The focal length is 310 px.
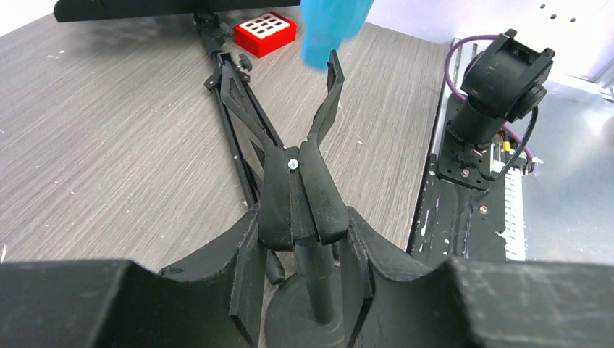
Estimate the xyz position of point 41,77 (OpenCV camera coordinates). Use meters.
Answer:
(-0.391, -0.145, 0.456)

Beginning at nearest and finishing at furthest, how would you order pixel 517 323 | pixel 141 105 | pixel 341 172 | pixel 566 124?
pixel 517 323 < pixel 341 172 < pixel 141 105 < pixel 566 124

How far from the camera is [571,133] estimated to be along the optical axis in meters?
0.514

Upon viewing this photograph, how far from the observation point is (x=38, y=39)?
0.510 meters

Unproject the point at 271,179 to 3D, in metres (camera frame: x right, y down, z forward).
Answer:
(-0.014, 0.001, 0.124)

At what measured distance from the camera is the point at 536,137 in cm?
49.7

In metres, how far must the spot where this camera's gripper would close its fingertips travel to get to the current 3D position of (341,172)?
0.267

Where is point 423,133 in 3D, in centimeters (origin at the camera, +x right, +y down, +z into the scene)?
(17.9, -6.4, 47.5)

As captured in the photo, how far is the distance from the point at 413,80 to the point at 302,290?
16.90 inches

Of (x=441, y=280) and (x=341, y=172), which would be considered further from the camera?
(x=341, y=172)

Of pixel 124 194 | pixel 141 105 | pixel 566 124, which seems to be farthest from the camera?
pixel 566 124

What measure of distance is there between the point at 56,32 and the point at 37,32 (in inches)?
1.12

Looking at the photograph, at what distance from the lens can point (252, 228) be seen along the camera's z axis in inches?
4.34

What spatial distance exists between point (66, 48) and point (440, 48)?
0.683 m

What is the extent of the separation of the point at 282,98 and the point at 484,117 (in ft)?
0.941

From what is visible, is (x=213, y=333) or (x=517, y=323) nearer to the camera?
(x=517, y=323)

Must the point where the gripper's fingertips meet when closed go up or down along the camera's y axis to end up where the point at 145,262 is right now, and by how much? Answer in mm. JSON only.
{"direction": "down", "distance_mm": 69}

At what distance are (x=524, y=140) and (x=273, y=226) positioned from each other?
1.350 ft

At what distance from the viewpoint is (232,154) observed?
0.404m

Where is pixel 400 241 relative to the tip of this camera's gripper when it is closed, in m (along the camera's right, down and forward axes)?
(0.110, 0.057, 0.209)

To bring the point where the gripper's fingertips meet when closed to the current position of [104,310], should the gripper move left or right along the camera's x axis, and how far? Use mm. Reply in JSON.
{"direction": "left", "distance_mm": 19}

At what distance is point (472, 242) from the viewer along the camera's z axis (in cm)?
36.5

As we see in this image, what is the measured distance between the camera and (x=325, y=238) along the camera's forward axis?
110 mm

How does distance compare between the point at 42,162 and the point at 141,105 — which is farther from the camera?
the point at 141,105

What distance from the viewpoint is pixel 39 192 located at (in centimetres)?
34.6

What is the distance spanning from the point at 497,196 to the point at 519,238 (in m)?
0.060

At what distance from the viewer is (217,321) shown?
0.205 ft
